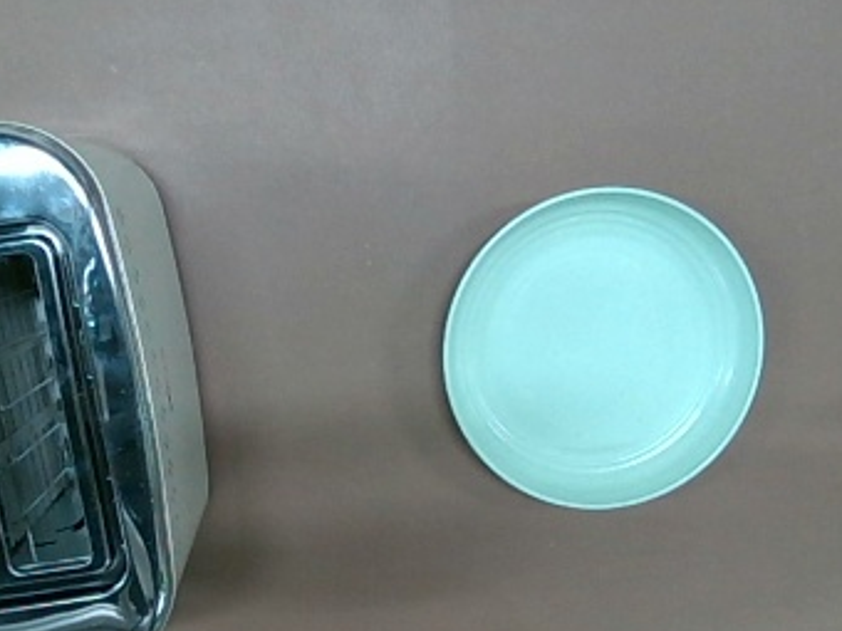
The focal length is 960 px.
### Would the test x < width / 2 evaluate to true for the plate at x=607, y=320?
No

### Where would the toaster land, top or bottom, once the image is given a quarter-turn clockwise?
Top

